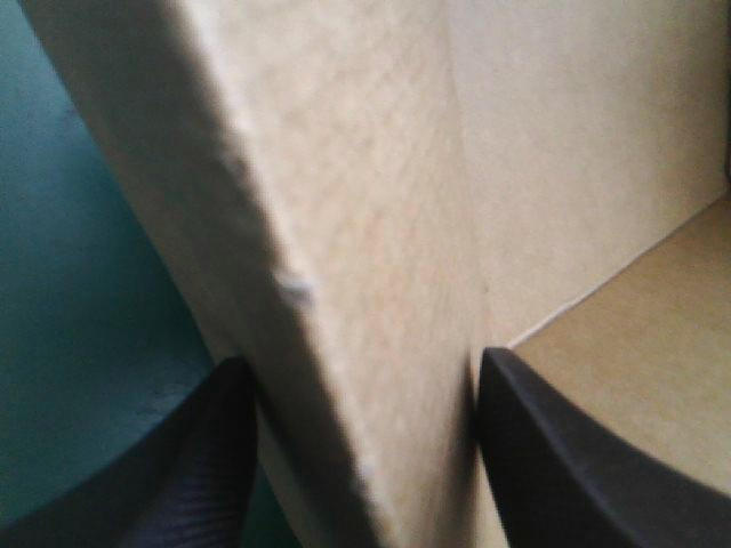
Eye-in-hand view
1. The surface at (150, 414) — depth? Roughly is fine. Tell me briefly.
Roughly 22 cm from the viewpoint.
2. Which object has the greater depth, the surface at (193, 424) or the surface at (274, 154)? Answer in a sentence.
The surface at (193, 424) is further.
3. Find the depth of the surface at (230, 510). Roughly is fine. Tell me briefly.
Estimated at 10 cm.
